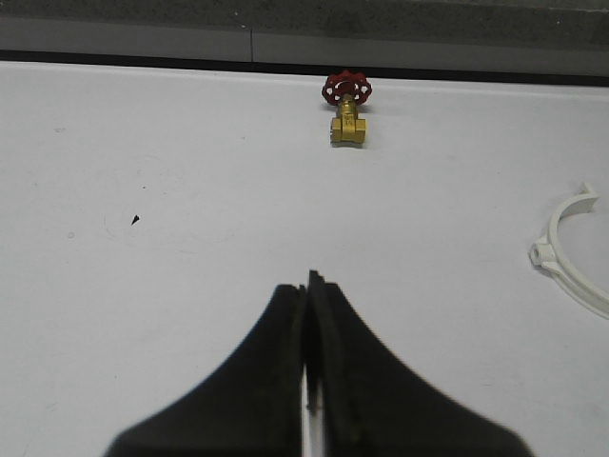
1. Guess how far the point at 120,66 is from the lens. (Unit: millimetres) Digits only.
541
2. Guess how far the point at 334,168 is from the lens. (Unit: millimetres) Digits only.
449
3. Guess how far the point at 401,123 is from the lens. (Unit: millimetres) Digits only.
495
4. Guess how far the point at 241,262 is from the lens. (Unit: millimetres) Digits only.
375
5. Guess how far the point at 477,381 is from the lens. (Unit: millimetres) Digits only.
319
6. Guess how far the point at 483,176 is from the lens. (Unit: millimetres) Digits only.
448
